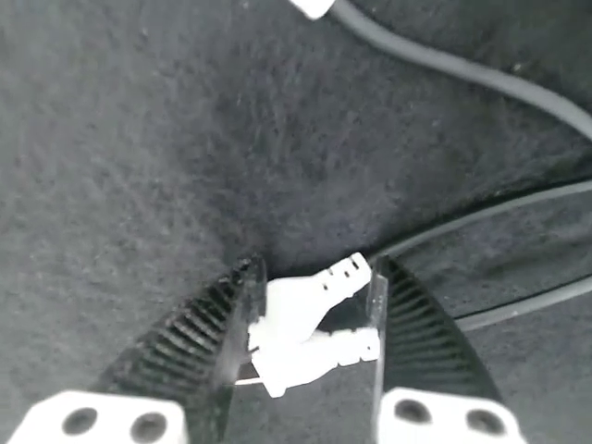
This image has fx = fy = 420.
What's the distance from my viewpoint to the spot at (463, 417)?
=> 7.5 centimetres
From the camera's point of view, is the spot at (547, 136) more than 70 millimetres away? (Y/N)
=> Y
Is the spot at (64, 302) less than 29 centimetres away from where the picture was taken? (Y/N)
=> Y
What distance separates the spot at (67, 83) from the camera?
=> 8.9 centimetres
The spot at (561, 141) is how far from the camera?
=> 10.3 centimetres
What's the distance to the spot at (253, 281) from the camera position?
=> 11.4 centimetres
